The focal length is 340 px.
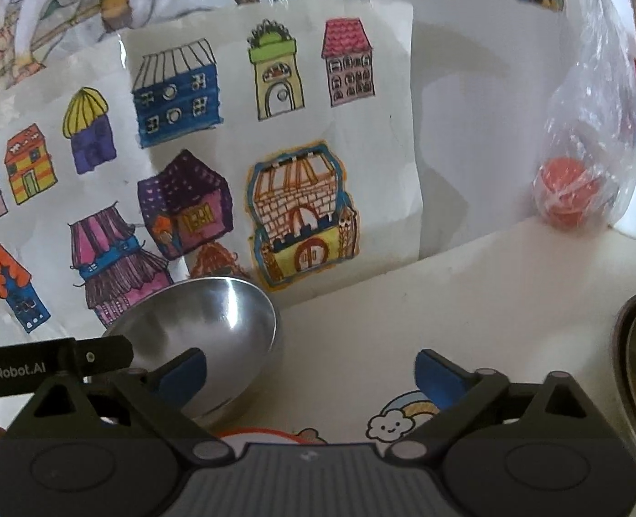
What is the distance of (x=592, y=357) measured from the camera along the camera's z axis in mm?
165

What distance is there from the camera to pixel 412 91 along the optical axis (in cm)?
23.8

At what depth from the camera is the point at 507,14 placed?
0.222 meters

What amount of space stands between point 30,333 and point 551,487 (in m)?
0.346

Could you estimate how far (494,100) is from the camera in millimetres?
260

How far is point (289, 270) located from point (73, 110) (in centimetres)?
20.4

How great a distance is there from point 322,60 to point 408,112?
0.082 metres

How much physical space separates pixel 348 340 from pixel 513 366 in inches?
4.61

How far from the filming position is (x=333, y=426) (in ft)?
0.582

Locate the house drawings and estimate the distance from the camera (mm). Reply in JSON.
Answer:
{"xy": [179, 173], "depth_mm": 209}

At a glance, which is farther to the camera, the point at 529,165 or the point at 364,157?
the point at 529,165

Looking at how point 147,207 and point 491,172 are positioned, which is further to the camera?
point 491,172

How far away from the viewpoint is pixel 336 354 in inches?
8.86

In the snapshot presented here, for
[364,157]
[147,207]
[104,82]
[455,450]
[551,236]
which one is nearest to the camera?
[455,450]

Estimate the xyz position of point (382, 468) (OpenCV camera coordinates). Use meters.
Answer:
(0.012, 0.037, 0.050)

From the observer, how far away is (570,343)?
0.181 m

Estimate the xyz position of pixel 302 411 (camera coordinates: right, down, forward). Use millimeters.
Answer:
(-9, 93, 190)

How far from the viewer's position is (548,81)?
0.875 ft
